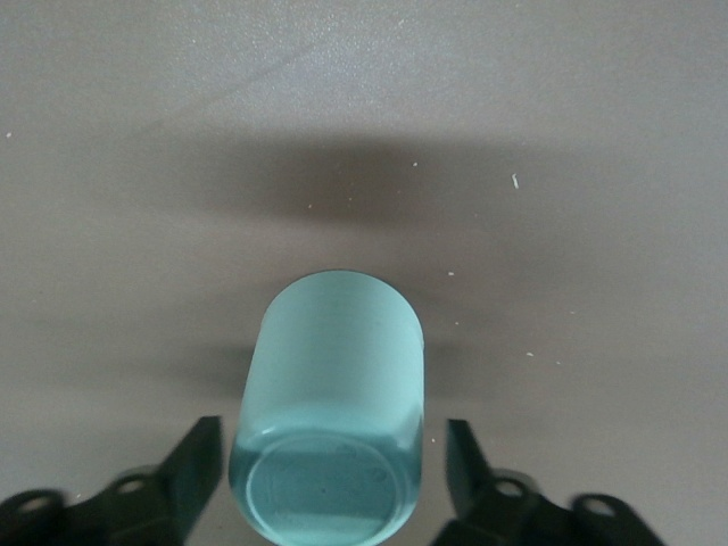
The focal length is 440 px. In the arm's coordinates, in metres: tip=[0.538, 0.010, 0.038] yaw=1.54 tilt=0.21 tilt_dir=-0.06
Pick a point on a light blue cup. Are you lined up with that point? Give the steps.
Light blue cup: pixel (327, 454)
Where the gripper would land: (337, 434)
Gap right in the picture ≈ 0.001 m
Gap up in the picture ≈ 0.027 m (measured in the arm's xy plane; from this camera angle, the point appears below the landing spot)
Picture right, in the arm's axes = (cos(yaw), sin(yaw)) = (cos(1.54), sin(1.54)) = (0.031, 1.000)
Picture up, in the arm's axes = (-sin(yaw), cos(yaw)) = (-1.000, 0.031)
Move = gap right × picture right + gap up × picture up = 0.001 × (0.031, 1.000) + 0.027 × (-1.000, 0.031) = (-0.027, 0.002) m
New position = tip + move = (0.538, 0.010) + (-0.027, 0.002) = (0.511, 0.012) m
Length of the move = √((-0.027)² + 0.002²) = 0.027 m
Lined up (within 0.02 m)? 0.027 ≥ 0.02, so no
